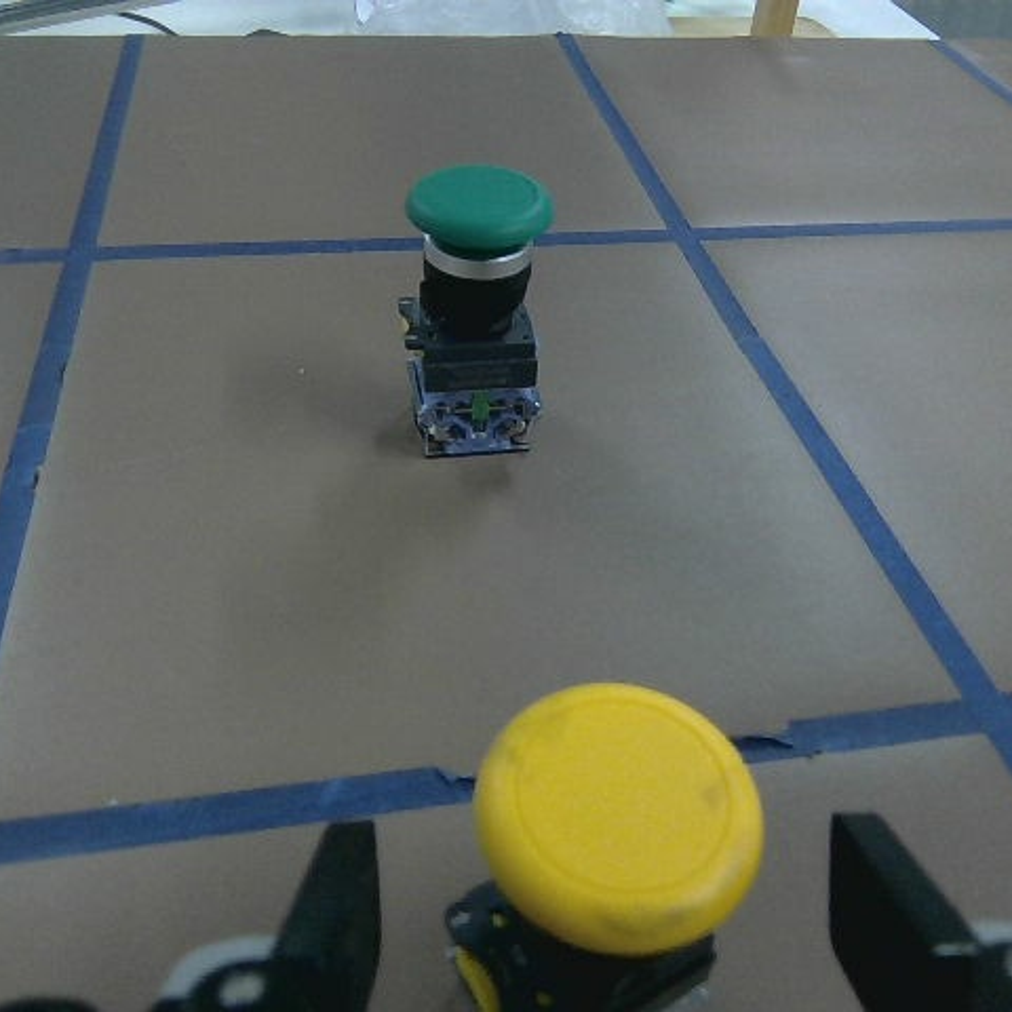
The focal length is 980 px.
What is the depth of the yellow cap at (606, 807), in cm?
12.9
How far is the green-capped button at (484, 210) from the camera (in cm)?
25.2
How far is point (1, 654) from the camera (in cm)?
23.4
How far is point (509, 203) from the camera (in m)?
0.253
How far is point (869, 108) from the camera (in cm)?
51.8
